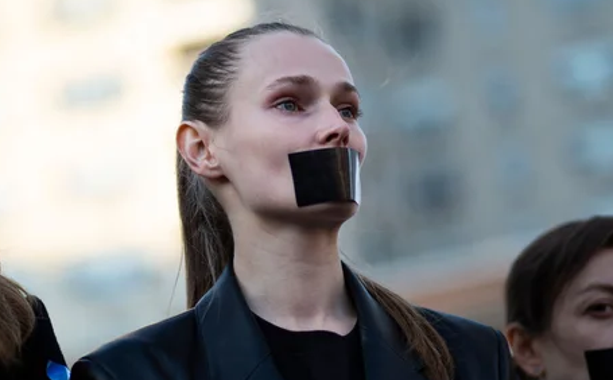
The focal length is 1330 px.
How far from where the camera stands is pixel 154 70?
3499 cm

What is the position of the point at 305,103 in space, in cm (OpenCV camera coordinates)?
(0, -21, 317)

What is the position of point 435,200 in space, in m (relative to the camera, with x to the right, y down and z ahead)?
(4.14, 0.32, 42.71)

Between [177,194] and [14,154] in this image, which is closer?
[177,194]

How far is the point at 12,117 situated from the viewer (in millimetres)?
36578

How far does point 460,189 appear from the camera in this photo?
42.1 metres

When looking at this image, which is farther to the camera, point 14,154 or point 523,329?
point 14,154

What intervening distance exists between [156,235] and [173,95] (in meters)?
3.81

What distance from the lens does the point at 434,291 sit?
90.6ft

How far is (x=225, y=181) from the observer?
3263 mm

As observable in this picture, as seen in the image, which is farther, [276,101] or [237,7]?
[237,7]

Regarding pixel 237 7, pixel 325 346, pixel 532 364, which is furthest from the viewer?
pixel 237 7

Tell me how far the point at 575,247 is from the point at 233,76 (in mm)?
1359

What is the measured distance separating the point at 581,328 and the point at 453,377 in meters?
1.01

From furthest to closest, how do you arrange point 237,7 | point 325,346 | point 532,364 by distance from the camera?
1. point 237,7
2. point 532,364
3. point 325,346

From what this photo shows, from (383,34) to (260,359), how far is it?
41.6 meters

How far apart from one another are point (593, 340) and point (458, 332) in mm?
851

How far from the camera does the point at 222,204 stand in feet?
10.9

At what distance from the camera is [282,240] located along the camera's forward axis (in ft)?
10.3

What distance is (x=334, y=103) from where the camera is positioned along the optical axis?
3191mm

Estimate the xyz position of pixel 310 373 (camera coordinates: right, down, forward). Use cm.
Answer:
(1, 42, 301)

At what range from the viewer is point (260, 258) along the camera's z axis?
3159mm

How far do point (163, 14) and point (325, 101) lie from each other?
32.6m
